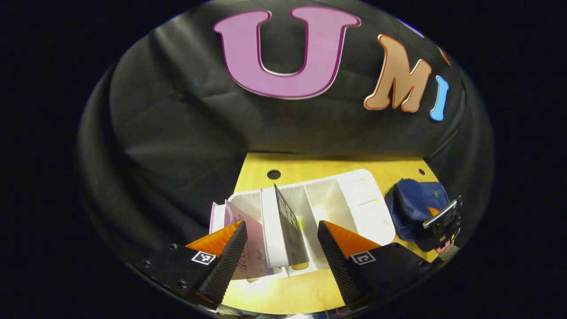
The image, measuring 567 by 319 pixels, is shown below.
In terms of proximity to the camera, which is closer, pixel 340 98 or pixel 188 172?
pixel 340 98

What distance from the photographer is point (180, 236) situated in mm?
407

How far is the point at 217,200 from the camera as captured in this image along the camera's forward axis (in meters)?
0.63

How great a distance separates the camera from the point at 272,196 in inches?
8.91

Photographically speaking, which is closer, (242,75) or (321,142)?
(242,75)

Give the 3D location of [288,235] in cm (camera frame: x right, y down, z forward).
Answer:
(0.8, 13.1, 19.4)

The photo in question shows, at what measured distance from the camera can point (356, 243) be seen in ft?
0.29

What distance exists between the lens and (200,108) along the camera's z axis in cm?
36.4

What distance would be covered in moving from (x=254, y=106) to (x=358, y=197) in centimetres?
39.1

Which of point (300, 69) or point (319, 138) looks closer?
point (300, 69)

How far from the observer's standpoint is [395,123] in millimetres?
379

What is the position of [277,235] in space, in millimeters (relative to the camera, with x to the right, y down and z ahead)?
(-8, 111, 165)

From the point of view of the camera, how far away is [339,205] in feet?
1.06

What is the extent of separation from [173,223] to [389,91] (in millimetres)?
934

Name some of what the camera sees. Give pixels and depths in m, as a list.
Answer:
- yellow wooden tabletop (310, 168): 0.575 m
- black cloth wall (177, 133): 0.368 m

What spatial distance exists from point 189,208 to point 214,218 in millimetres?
489

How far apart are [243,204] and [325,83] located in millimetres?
381

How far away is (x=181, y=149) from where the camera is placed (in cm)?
41.0
